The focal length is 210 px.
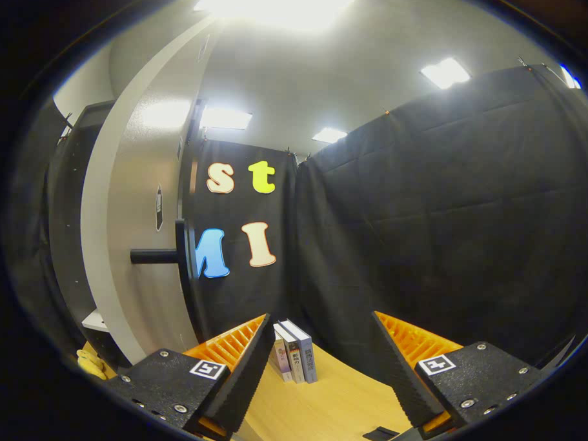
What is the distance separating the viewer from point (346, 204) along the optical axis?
44.58 inches

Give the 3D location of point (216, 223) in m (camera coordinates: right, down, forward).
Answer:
(-0.519, 0.016, 1.349)

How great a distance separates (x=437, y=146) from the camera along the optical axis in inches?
25.68

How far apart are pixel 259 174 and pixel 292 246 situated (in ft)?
2.294

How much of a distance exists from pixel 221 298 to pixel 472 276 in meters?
1.329

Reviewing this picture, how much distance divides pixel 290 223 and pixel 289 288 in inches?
21.54

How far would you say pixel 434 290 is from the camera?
2.096ft

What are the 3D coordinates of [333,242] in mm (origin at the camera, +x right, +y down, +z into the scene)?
(223, 144, 1186)

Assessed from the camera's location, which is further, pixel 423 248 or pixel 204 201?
pixel 204 201

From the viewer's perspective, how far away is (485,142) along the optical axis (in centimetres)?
47.0

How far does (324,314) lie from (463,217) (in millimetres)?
938

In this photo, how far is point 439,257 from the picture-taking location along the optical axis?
63.9 centimetres

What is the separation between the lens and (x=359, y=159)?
41.54 inches

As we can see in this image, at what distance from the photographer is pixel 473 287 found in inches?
19.88

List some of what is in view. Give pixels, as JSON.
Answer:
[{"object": "tall grey cabinet door", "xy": [146, 244]}, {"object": "dark cabinet", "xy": [66, 232]}, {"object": "light wooden table", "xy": [323, 405]}]

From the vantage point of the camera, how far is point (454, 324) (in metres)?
0.533

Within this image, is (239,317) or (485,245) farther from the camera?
(239,317)

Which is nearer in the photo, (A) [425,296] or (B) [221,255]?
(A) [425,296]
